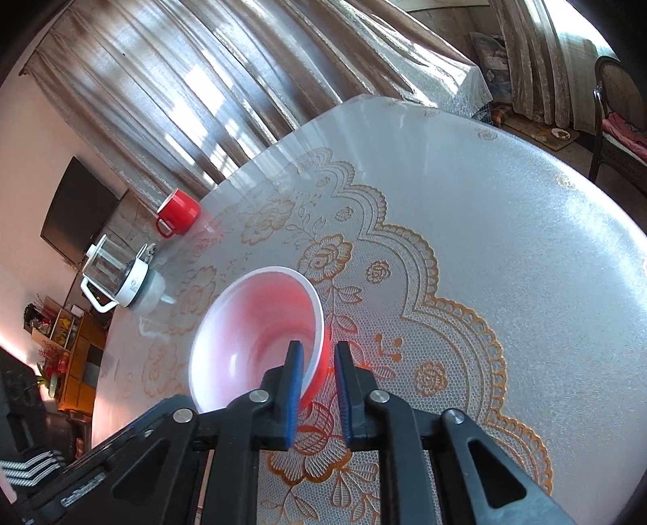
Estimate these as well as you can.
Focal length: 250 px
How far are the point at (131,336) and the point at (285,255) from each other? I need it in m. 0.417 metres
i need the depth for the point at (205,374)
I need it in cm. 16.3 centimetres
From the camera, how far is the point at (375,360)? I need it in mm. 156 millimetres
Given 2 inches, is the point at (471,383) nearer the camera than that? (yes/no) no
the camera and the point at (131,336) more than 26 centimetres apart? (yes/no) yes
